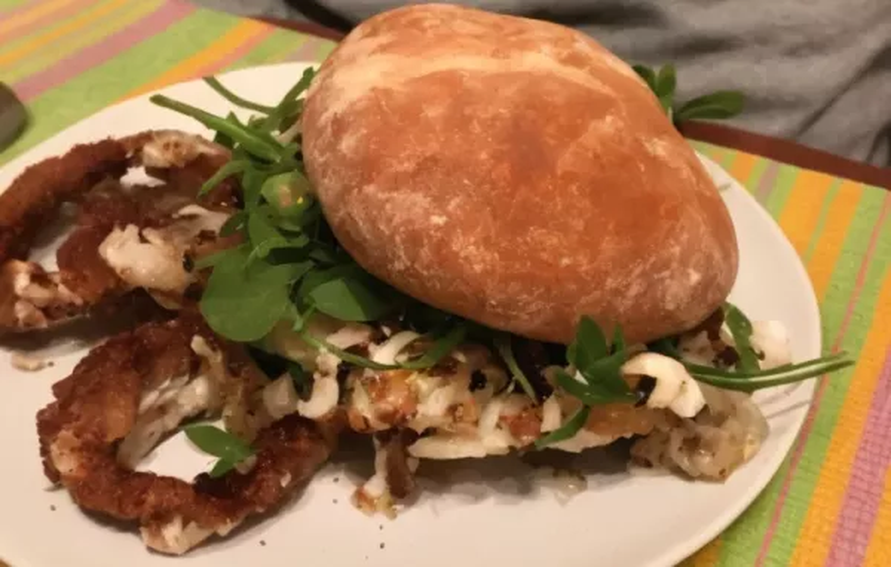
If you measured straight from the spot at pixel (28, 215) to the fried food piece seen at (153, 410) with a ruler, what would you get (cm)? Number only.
7.3
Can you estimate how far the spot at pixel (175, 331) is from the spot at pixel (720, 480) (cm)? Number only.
14.6
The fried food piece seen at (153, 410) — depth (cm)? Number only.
37.9
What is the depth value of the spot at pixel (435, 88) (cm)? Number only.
37.6
